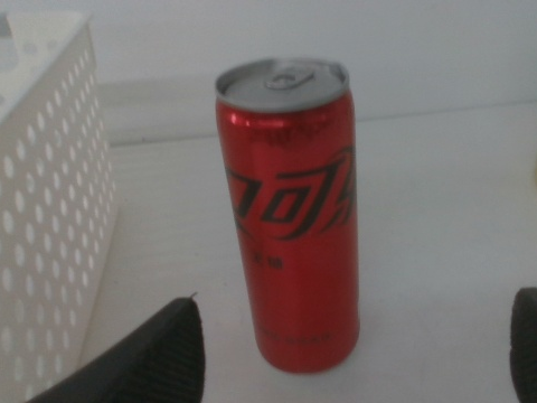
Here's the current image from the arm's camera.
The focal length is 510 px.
Prompt: Teleop check — nudging the hand 10 cm forward, would it still be short of the can at (290,213)? Write 1 for yes and 0 for no.
Response: 0

Prompt: How far must the arm move sideways so the gripper is aligned with the can at (290,213)?
Response: left by 2.3 cm

